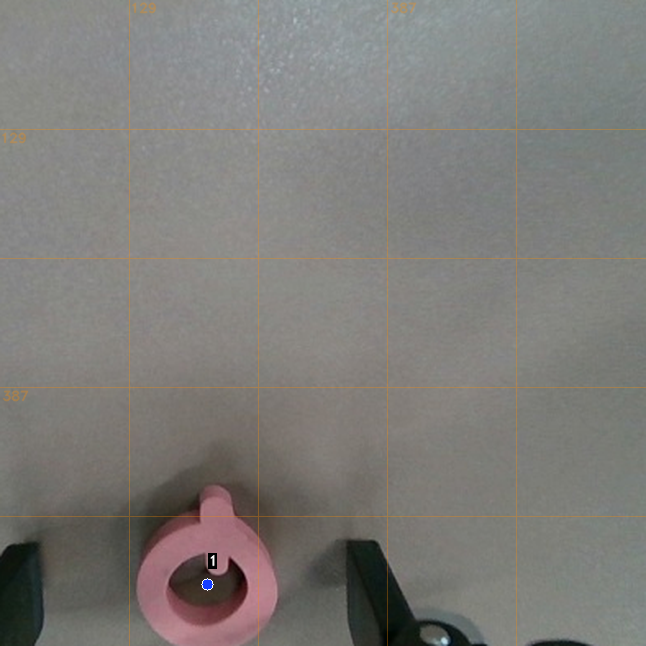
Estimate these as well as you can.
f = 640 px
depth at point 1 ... 16 centimetres.
